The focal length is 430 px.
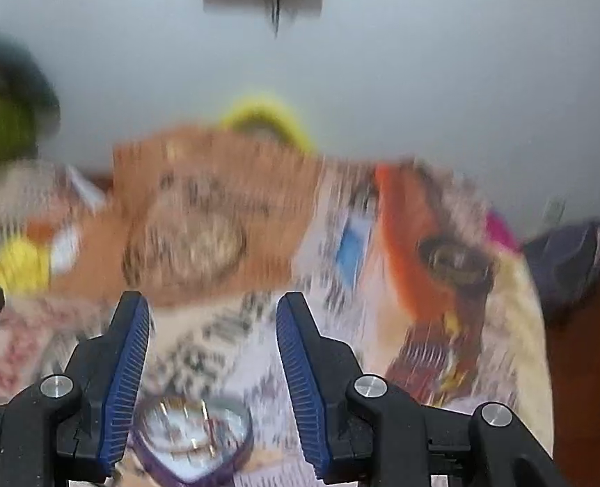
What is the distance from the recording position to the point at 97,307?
59.3 centimetres

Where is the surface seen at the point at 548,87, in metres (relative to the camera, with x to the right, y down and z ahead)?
(0.937, -0.519, 1.306)

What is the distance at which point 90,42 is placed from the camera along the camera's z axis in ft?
4.625

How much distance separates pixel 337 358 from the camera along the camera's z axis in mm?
97

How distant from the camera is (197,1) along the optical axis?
51.51 inches

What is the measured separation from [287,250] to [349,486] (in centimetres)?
39.6

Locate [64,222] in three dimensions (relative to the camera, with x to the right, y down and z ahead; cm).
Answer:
(-59.0, -4.6, 96.9)

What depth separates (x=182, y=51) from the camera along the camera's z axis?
141.0cm

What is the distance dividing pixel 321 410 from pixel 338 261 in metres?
0.600

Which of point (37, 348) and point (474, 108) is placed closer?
point (37, 348)

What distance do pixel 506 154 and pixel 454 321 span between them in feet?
3.577

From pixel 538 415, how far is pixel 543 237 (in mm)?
1097

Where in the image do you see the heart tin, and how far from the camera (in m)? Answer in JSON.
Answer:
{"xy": [196, 442], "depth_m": 0.319}

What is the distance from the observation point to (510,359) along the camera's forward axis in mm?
546

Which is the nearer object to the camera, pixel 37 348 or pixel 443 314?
pixel 37 348

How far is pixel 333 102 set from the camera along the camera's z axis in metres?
1.458

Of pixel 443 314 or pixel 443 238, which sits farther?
pixel 443 238

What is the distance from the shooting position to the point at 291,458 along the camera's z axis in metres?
0.342
